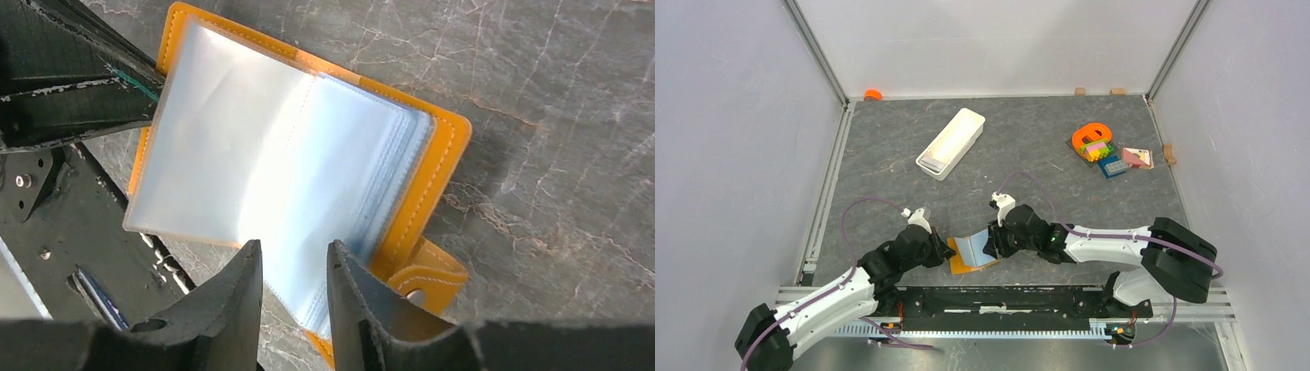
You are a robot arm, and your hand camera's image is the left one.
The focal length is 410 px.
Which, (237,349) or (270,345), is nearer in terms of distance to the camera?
(237,349)

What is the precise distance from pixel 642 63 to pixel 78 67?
0.209 m

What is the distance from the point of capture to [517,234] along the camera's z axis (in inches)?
6.38

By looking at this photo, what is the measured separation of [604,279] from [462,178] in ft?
0.199

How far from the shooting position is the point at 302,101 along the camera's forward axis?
0.176 m

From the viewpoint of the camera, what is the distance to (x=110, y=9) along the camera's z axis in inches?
9.62

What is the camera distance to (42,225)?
10.94 inches

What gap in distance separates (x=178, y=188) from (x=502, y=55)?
144mm

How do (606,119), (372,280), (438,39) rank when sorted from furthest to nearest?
(438,39)
(606,119)
(372,280)

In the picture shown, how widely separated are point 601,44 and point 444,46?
5.3 centimetres

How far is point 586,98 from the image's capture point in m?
0.152

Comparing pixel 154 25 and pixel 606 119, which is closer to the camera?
pixel 606 119

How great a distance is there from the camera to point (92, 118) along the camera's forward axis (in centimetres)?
17.5

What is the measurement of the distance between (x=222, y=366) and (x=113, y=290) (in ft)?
0.743

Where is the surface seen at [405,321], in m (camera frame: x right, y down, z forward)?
(0.015, 0.025, 0.076)

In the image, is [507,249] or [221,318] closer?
[221,318]

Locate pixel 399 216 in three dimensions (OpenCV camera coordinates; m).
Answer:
(0.024, 0.011, 0.142)

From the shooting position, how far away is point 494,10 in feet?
0.531

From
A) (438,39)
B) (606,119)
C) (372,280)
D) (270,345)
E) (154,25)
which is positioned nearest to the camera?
(372,280)

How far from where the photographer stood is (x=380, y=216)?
14.5 cm

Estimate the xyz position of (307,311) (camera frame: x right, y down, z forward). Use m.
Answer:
(-0.008, 0.050, 0.160)

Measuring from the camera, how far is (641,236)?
147 mm
